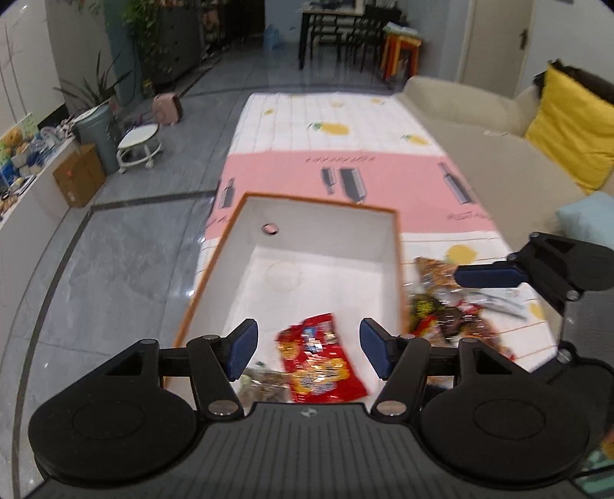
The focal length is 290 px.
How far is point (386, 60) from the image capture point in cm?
229.6

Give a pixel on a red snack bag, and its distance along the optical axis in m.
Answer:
(319, 359), 0.326 m

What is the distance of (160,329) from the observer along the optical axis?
79.2 cm

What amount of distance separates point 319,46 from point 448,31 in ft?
8.267

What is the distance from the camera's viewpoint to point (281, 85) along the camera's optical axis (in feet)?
7.500

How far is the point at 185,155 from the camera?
1.453 meters

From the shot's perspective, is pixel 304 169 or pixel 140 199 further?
pixel 140 199

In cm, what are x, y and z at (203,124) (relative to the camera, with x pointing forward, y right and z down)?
(172.2, -72.1, -89.9)

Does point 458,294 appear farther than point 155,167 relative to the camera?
No

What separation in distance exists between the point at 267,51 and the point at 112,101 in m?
2.708

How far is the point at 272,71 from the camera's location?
2.688m

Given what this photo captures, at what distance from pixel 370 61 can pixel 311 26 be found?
91.8 centimetres

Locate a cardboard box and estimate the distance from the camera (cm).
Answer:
[78, 177], 110.6 cm

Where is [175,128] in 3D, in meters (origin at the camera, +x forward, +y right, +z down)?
(1.720, -0.933, -0.900)

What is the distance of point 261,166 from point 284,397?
50.3cm

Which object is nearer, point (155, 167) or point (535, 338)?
point (535, 338)

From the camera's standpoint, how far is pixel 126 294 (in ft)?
2.835

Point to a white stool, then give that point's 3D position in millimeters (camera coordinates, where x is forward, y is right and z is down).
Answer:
[139,146], at (1377, -992, -641)

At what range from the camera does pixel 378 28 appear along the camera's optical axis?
234.1 centimetres

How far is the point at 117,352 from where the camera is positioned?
727 millimetres

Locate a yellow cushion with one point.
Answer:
[568,130]
